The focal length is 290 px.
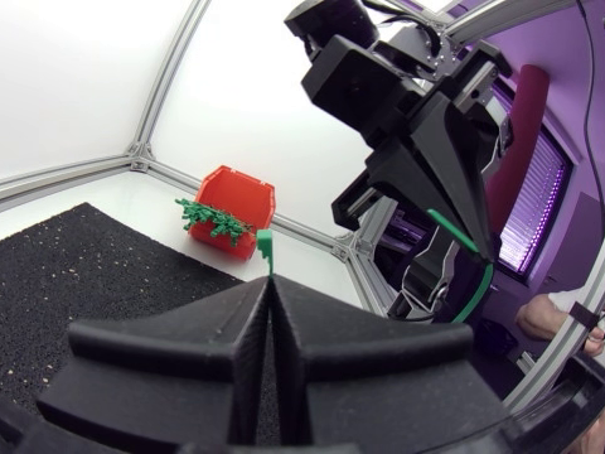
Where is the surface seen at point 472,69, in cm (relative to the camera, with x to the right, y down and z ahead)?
(10.5, -9.0, 13.0)

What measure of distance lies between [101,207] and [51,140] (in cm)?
17.5

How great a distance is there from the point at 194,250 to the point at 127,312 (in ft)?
0.76

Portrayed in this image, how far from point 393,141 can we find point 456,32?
0.76 metres

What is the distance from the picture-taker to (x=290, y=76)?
71.7 cm

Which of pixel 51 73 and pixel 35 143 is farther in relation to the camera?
pixel 35 143

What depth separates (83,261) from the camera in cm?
29.1

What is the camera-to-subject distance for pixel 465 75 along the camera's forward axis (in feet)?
0.44

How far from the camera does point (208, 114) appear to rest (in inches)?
28.95

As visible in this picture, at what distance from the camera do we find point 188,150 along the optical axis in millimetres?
764

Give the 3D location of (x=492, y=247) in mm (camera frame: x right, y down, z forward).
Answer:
(90, 11, 113)

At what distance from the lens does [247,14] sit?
645mm

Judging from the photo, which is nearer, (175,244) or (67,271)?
(67,271)

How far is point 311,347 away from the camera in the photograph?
0.04 meters

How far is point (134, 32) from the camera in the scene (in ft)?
1.48

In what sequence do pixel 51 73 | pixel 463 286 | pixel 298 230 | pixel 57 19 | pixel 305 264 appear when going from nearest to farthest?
pixel 57 19
pixel 51 73
pixel 305 264
pixel 298 230
pixel 463 286

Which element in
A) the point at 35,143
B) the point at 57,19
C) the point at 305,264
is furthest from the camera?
the point at 305,264

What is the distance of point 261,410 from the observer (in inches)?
9.63

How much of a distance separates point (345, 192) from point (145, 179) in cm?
67.9

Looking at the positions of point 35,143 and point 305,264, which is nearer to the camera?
point 35,143

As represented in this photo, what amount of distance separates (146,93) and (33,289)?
656 millimetres

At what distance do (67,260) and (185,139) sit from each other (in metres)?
0.57

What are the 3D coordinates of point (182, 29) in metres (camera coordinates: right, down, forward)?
(-0.330, -0.562, 0.619)
